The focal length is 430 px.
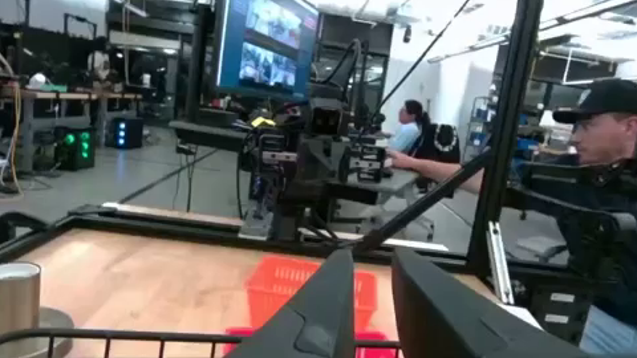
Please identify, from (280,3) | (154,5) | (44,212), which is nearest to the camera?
(280,3)

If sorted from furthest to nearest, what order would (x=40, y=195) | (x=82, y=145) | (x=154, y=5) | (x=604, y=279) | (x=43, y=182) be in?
(x=154, y=5) > (x=82, y=145) > (x=43, y=182) > (x=40, y=195) > (x=604, y=279)

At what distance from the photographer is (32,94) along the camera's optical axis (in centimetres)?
407.0

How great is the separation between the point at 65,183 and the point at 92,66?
1769mm

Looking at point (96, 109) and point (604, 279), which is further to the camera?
point (96, 109)

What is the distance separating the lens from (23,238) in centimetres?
63.1

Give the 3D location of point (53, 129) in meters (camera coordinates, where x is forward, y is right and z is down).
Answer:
(4.500, -2.740, -0.514)

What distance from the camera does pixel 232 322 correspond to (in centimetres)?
50.6

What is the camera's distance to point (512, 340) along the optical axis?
0.196 feet

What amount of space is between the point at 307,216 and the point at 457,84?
4.236 metres

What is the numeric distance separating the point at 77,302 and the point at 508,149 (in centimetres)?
69.4

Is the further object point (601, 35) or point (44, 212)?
point (601, 35)

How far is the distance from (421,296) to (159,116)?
19.787ft

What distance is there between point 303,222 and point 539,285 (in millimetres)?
461

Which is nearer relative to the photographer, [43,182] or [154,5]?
[43,182]

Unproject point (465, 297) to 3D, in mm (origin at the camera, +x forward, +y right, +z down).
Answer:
(75, 26, 21)

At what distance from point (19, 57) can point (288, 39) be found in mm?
3866

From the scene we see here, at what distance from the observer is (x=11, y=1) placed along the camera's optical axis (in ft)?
14.707

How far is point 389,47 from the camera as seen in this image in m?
4.933

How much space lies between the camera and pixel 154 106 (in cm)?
564.8

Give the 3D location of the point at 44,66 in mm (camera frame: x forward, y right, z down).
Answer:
(4516, -2840, -1162)

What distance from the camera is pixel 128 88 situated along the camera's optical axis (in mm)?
5449

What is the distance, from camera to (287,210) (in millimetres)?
769
